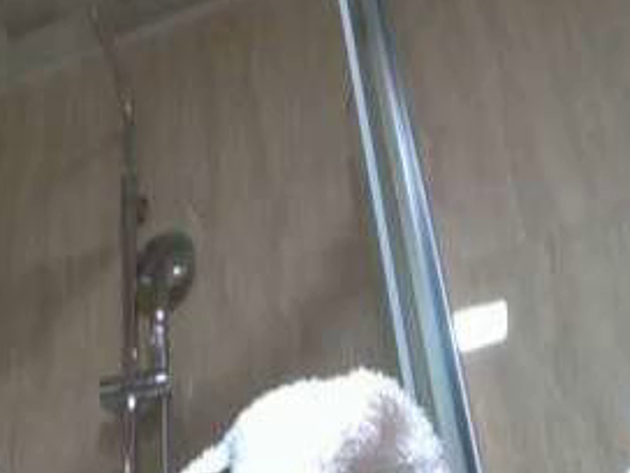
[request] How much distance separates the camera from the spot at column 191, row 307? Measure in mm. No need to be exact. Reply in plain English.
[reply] Its depth is about 1125 millimetres.
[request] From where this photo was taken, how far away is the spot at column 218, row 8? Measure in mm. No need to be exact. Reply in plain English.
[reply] It's roughly 1346 millimetres from the lens.
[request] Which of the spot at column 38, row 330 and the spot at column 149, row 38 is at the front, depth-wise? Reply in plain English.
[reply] The spot at column 38, row 330 sits closer.
